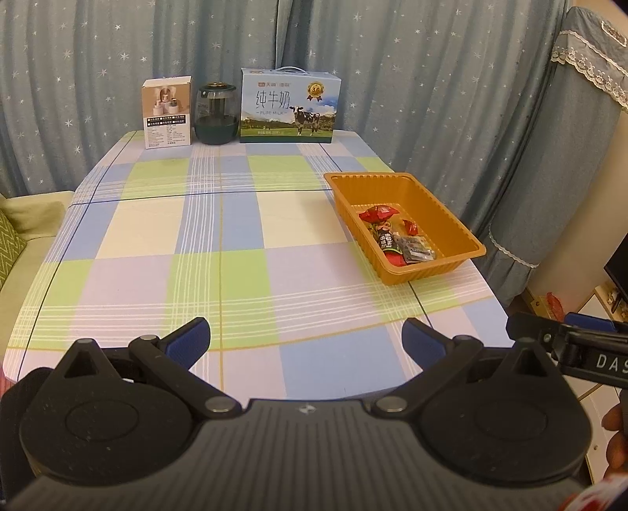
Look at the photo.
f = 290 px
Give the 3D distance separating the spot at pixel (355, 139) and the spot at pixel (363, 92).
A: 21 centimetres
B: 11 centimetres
A

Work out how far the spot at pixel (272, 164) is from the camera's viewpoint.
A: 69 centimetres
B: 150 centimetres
A

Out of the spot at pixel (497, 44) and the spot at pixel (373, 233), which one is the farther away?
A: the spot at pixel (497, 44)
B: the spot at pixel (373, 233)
A

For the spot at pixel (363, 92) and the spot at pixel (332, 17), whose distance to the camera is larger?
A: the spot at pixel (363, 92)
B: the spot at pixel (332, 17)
A

